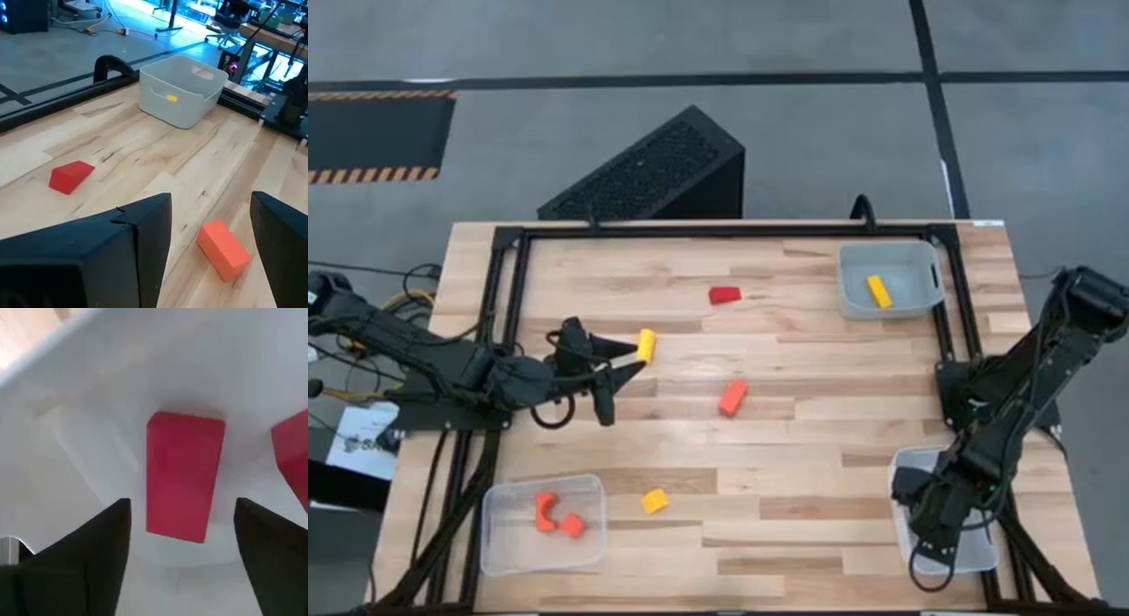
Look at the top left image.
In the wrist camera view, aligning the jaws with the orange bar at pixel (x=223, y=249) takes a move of 0.032 m to the right and 0.148 m down.
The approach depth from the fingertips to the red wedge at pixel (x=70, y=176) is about 0.223 m.
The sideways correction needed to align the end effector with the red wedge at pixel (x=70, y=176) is 0.157 m to the left.
